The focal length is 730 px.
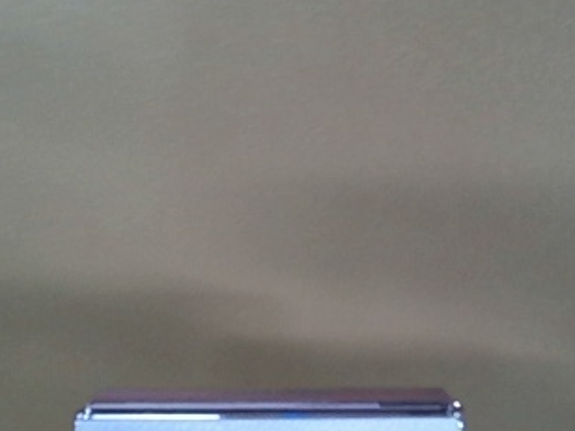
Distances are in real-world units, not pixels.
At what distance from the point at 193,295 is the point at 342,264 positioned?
0.150ft

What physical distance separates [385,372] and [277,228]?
0.06 meters

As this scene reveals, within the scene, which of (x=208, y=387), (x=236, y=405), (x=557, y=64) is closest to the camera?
(x=236, y=405)

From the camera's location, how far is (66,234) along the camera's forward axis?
21.6cm

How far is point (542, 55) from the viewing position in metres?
0.20

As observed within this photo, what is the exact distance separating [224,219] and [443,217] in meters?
0.06

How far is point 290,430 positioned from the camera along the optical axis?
0.14 metres

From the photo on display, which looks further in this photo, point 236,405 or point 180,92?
point 180,92

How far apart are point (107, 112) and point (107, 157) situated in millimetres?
13

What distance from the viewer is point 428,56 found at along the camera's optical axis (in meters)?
0.20

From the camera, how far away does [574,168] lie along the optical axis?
0.21 metres

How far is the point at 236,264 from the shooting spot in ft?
0.71

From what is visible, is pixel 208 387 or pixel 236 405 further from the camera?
pixel 208 387

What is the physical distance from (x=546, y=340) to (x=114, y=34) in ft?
0.51

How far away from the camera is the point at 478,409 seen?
222 millimetres

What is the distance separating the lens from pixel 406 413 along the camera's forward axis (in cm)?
13.5

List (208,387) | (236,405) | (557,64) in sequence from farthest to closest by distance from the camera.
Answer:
(208,387) → (557,64) → (236,405)

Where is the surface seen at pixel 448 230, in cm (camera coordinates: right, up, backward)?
(4.8, -0.4, -21.2)

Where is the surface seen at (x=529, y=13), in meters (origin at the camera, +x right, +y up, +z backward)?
(0.068, 0.057, -0.200)

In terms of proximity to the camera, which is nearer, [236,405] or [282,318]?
[236,405]

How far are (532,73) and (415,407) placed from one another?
0.11 meters

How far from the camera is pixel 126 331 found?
22.1 centimetres

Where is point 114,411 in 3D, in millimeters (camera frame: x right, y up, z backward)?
(-32, -37, -137)
